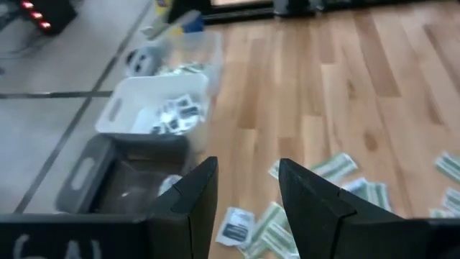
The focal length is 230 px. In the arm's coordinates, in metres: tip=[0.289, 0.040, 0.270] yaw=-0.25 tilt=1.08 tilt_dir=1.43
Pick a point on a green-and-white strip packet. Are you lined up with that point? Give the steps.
Green-and-white strip packet: at (448, 161)
Going straight down, the gripper lands: below the image
Error right in the image ≈ 0.267 m
Error up in the image ≈ 0.135 m
Image right, in the arm's axes = (cos(yaw), sin(yaw)) = (cos(-0.25), sin(-0.25)) = (0.969, -0.247)
Image up, in the arm's axes = (-sin(yaw), cos(yaw)) = (0.247, 0.969)
Move = error right * image right + error up * image up = 0.267 * (0.969, -0.247) + 0.135 * (0.247, 0.969) = (0.292, 0.065) m
New position = tip + move = (0.289, 0.040) + (0.292, 0.065) = (0.581, 0.105) m
Length of the move = sqrt(0.292^2 + 0.065^2) = 0.299 m
Lined up (within 0.02 m)? 0.299 >= 0.02, so no
